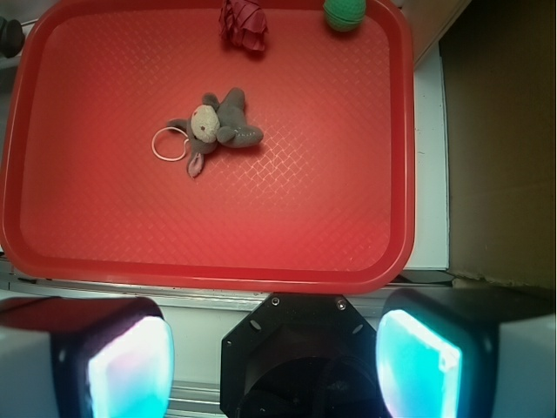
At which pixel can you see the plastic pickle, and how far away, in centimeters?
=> I can't see the plastic pickle here.
How far away does point (169, 201) sit from the point where this was shot? (in centimeters) Tell me briefly.
=> Estimated at 28.9 cm.
For this image, determine the depth of the plush toy. (in centimeters) Answer in a sentence.
=> I'd say 27.3 cm.
